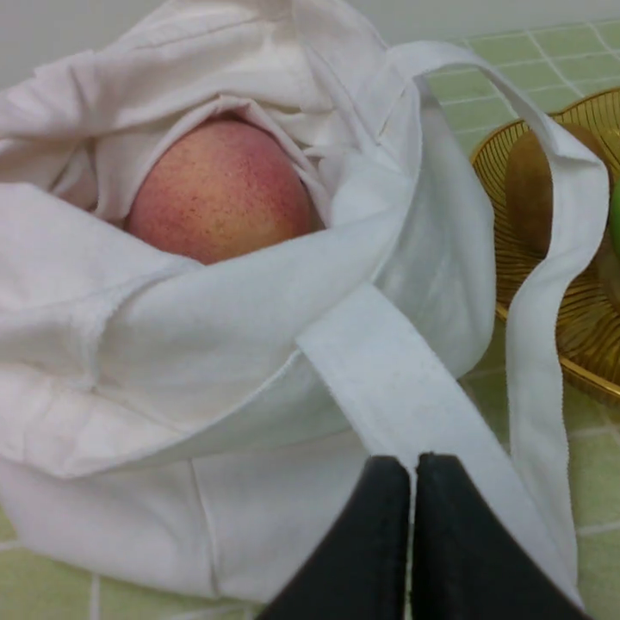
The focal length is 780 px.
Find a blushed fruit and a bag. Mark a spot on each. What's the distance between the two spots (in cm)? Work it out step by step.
Blushed fruit: pixel (220, 189), depth ~ 31.0 cm
Bag: pixel (100, 327), depth ~ 17.9 cm
Gap in the image plane ~ 5.4 cm
Depth gap = 31.0 - 17.9 = 13.1 cm
Total distance = sqrt(gap in the image plane**2 + depth gap**2) = sqrt(5.4**2 + 13.1**2) = 14.2 cm
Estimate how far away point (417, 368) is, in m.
0.170
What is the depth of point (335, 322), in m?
0.187
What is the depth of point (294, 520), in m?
0.225
